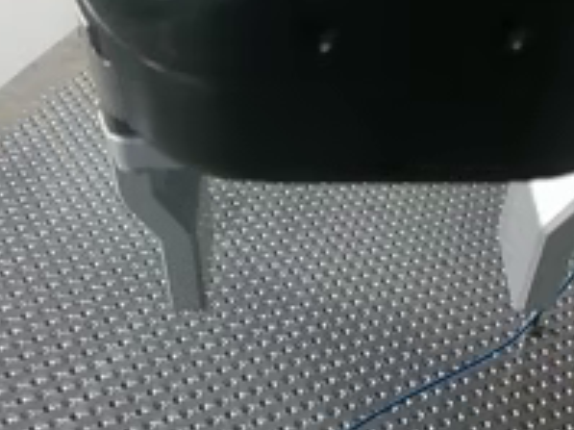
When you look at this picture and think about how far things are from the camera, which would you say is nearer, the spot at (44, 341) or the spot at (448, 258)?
The spot at (44, 341).
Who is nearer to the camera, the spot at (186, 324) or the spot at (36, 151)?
The spot at (186, 324).
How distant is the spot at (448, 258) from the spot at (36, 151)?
416 mm.
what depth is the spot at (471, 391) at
670 mm.
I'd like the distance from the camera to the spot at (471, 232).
853 mm.
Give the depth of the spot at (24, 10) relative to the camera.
1701 mm.
